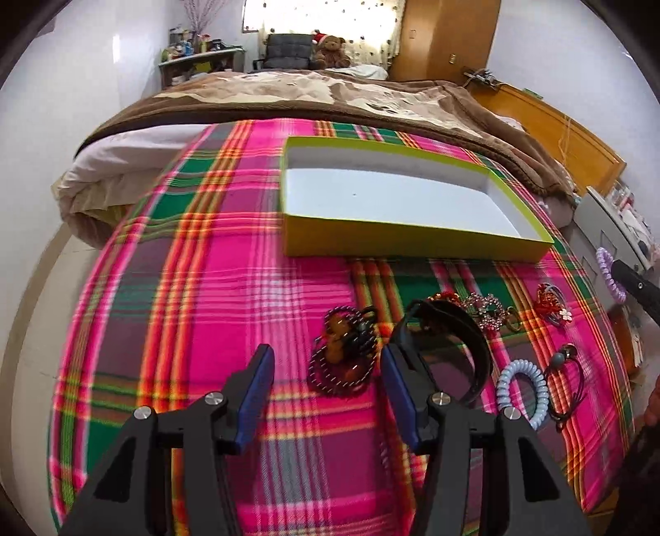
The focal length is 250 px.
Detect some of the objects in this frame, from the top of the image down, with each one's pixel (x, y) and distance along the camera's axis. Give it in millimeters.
- brown blanket: [444, 111]; 1058 mm
- white yellow box: [340, 196]; 221 mm
- black hair tie: [447, 314]; 131 mm

